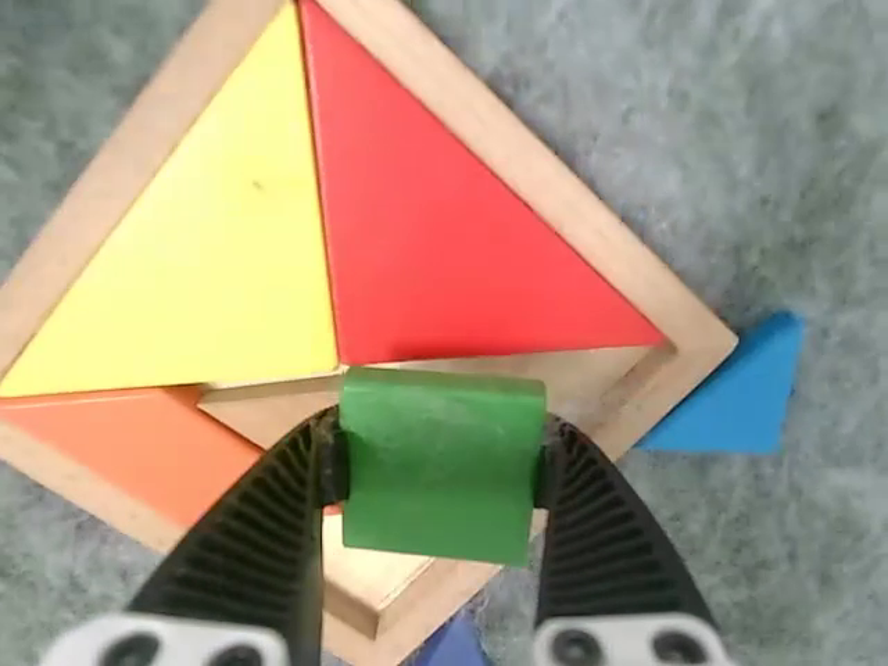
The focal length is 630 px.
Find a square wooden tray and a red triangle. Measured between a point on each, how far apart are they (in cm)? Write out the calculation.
Square wooden tray: at (557, 208), depth ≈ 12.4 cm
Red triangle: at (429, 222), depth ≈ 12.3 cm
Offset across the image ≈ 2.5 cm
Depth offset = 12.4 - 12.3 = 0.1 cm
Total distance = √(offset across the image² + depth offset²) = √(2.5² + 0.1²) = 2.5 cm
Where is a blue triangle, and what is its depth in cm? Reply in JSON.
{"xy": [736, 389], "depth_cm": 14.0}
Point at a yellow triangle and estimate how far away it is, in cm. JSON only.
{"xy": [208, 250], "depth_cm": 12.1}
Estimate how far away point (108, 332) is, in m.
0.124
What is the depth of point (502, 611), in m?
0.164
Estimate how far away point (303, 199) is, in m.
0.119
